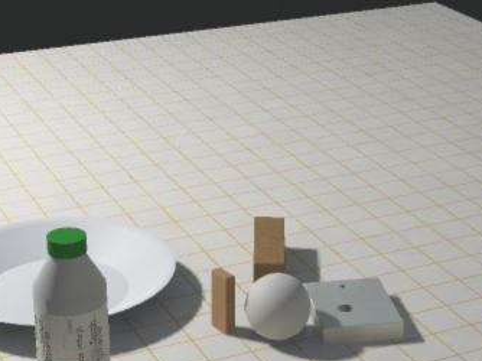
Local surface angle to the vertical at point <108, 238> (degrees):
59
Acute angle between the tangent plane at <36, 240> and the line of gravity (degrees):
59
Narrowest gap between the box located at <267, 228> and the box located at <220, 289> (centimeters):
5.9
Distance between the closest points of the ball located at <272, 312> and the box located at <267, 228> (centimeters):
4.6
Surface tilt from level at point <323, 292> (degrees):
0
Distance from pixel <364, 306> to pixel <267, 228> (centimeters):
15.3
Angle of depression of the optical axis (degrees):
23
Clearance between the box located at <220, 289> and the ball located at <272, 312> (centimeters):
0.9
